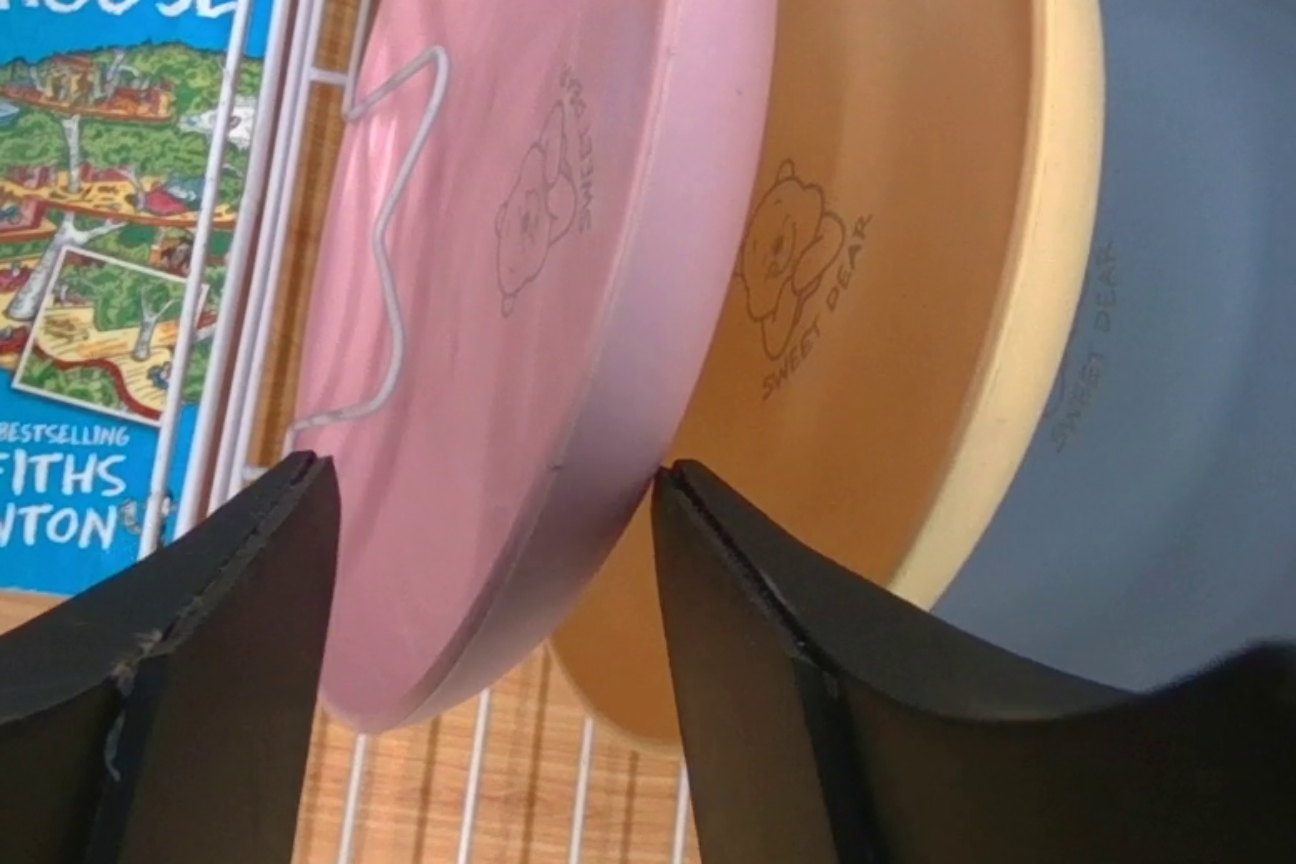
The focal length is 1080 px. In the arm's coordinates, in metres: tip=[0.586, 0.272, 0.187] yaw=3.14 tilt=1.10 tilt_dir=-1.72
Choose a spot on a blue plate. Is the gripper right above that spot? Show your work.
Blue plate: pixel (1265, 305)
Where the gripper would land: (484, 474)
Gap right in the picture ≈ 0.139 m
Gap up in the picture ≈ 0.031 m
Picture right, in the arm's axes = (cos(yaw), sin(yaw)) = (cos(3.14), sin(3.14)) = (-1.000, 0.002)
Picture up, in the arm's axes = (-sin(yaw), cos(yaw)) = (-0.002, -1.000)
Move = gap right × picture right + gap up × picture up = 0.139 × (-1.000, 0.002) + 0.031 × (-0.002, -1.000) = (-0.139, -0.031) m
New position = tip + move = (0.586, 0.272) + (-0.139, -0.031) = (0.447, 0.241) m
Length of the move = √((-0.139)² + (-0.031)²) = 0.142 m
Lined up (within 0.02 m)? 0.142 ≥ 0.02, so no
